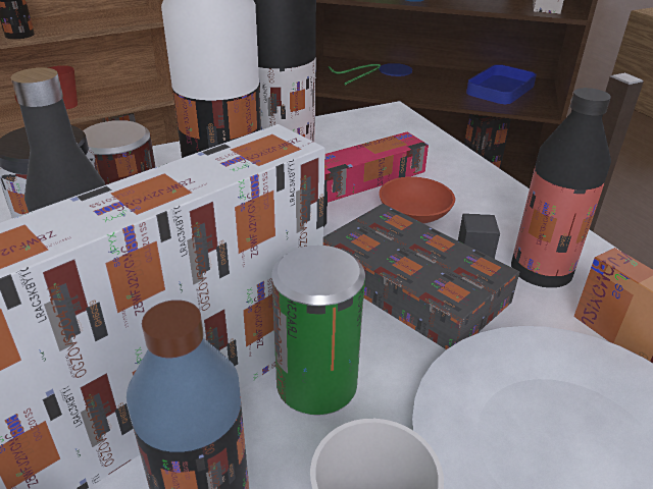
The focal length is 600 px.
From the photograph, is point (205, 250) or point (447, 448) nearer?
point (205, 250)

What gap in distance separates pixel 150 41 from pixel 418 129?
1.185 metres

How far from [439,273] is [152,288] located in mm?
278

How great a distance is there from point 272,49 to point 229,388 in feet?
1.395

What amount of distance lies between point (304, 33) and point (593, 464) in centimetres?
49.1

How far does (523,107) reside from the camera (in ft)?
5.208

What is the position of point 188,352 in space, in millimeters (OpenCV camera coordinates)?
(-71, 56, 308)

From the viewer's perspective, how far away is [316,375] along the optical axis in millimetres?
439

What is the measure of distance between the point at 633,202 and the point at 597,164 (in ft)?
6.130

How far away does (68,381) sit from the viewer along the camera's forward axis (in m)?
0.363

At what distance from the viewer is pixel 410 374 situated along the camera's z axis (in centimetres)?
50.7

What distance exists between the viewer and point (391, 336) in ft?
1.783

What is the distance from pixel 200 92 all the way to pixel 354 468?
37.6cm

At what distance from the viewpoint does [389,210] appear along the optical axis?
642 mm

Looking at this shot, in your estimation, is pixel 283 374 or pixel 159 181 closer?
pixel 159 181

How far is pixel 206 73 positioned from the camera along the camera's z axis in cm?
56.7

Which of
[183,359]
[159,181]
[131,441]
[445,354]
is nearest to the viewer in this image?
[183,359]

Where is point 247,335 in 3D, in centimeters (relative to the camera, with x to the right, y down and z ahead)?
(-6.1, 7.0, 46.4)

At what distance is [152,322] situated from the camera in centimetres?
30.8

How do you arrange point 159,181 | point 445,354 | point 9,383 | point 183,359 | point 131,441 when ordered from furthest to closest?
point 445,354 → point 131,441 → point 159,181 → point 9,383 → point 183,359

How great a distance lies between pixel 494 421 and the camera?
46.5 cm

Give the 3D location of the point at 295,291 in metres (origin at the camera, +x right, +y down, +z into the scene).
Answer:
(-0.021, 0.032, 0.404)

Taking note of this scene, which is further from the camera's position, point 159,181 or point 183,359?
point 159,181
